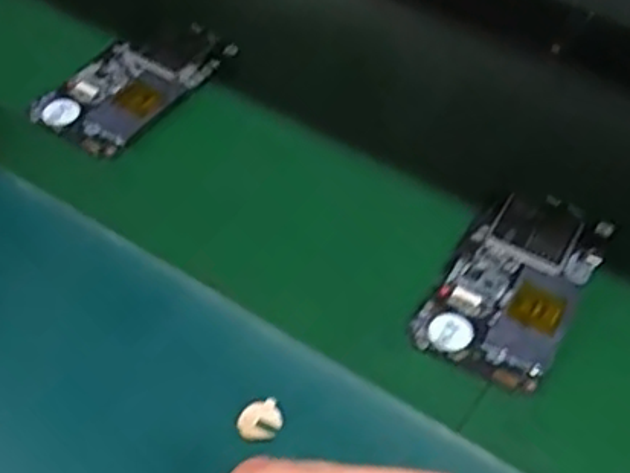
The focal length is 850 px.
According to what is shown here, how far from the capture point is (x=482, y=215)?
17.77 inches

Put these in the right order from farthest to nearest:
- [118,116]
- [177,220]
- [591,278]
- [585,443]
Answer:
[177,220] > [118,116] > [591,278] > [585,443]

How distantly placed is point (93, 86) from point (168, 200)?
0.287 ft

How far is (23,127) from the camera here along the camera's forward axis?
48.7 centimetres

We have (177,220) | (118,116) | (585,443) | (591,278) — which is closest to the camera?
(585,443)

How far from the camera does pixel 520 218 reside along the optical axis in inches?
17.72

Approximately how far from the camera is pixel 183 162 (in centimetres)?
54.4

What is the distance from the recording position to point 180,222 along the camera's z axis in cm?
56.3

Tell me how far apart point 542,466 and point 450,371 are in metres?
0.057

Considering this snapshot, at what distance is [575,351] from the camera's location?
39.8cm

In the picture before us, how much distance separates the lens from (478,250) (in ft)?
1.433

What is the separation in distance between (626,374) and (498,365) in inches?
2.34

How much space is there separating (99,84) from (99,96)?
0.037ft

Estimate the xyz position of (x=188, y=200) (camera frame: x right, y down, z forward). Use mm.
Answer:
(-83, -23, 558)

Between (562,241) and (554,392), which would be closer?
(554,392)

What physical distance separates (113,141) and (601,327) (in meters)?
0.277

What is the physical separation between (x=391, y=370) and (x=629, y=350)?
0.378 ft

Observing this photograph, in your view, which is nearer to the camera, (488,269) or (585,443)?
(585,443)

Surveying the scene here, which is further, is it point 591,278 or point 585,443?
point 591,278

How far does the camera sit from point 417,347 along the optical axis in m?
0.397

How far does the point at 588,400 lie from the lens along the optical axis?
1.258ft

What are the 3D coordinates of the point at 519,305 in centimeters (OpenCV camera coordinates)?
(10.0, 3.4, 41.4)

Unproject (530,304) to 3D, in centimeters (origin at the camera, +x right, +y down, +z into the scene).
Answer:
(10.5, 3.3, 41.4)
